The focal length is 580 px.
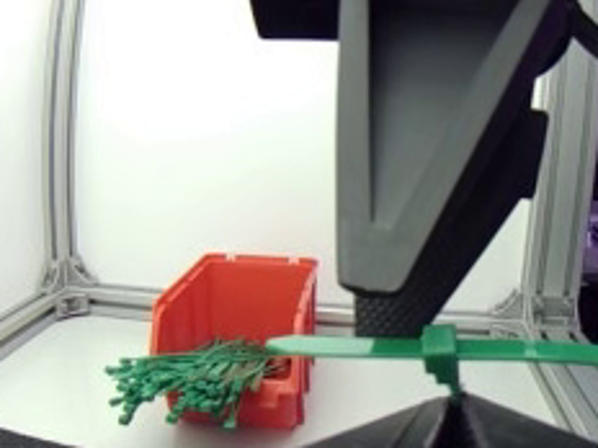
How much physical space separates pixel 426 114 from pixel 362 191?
2.1 cm

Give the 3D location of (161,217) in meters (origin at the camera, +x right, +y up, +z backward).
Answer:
(-0.206, 0.011, -0.854)

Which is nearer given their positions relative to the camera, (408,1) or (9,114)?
(408,1)

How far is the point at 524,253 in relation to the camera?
0.77 metres

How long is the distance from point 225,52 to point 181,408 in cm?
52.8

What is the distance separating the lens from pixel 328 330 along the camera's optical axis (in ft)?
2.61

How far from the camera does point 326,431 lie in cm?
54.9

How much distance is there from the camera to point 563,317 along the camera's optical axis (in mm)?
719

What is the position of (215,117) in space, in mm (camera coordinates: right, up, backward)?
(-121, 148, -811)

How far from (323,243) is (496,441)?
750 millimetres

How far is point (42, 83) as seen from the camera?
31.77 inches

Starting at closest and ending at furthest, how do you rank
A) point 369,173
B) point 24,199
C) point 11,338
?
point 369,173 < point 11,338 < point 24,199

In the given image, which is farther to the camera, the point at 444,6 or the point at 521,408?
the point at 521,408

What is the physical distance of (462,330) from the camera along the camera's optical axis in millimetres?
764

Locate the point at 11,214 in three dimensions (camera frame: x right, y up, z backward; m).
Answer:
(-0.418, 0.017, -0.771)

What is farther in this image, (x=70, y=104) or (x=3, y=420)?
(x=70, y=104)

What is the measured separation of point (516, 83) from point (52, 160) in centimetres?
84.7

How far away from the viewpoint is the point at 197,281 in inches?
25.81

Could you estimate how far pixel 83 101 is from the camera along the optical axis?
2.761 ft

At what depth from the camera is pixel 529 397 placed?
60.1 centimetres

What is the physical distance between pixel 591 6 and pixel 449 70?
701 mm

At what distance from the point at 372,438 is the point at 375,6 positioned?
0.283 feet

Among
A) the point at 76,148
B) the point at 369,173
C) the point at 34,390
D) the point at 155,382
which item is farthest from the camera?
the point at 76,148
